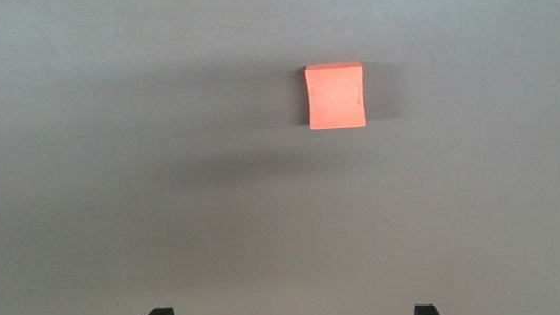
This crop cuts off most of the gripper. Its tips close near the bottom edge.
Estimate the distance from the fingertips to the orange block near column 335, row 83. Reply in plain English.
The orange block near column 335, row 83 lies roughly 30.6cm from the fingertips.
